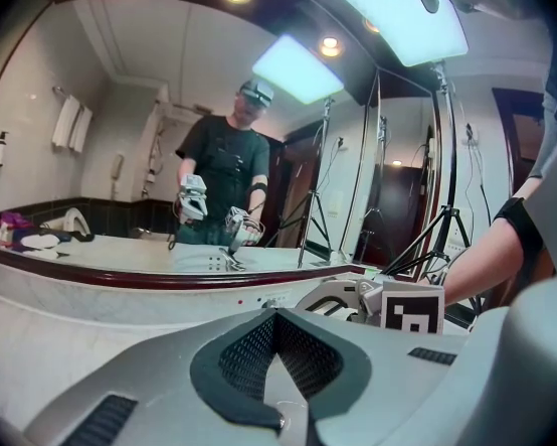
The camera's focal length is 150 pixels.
sensor-to-point (322, 179) distance (millimetres) ... 1103
sensor-to-point (310, 204) distance (millimetres) ... 774
sensor-to-point (245, 295) distance (millimetres) ... 342
sensor-to-point (222, 247) distance (millimetres) ... 874
sensor-to-point (413, 277) distance (millimetres) ... 554
sensor-to-point (222, 112) distance (millimetres) ... 1596
point (337, 176) depth (millimetres) ... 1022
d(point (245, 295), point (222, 247)) (millimetres) ... 592
